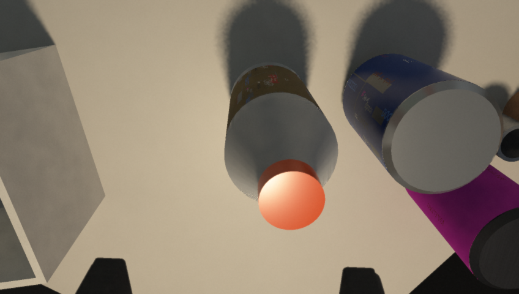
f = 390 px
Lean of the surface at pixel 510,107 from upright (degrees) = 1
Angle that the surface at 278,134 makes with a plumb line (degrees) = 30
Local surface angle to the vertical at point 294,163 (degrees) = 0
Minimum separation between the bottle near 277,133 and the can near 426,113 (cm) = 3.0
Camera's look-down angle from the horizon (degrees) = 68
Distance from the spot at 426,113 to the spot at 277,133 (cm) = 9.3
